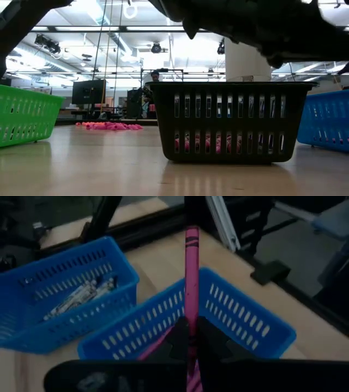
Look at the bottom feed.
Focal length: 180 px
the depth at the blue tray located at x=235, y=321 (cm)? 19.4 centimeters from the camera.
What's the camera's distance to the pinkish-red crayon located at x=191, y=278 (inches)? Maybe 3.8 inches.
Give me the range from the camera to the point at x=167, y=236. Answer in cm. About 34.0 centimeters from the camera.
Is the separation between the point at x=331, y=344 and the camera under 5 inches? no
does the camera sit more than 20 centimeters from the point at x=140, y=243 yes
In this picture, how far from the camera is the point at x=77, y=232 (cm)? Approximately 36.9 centimeters.
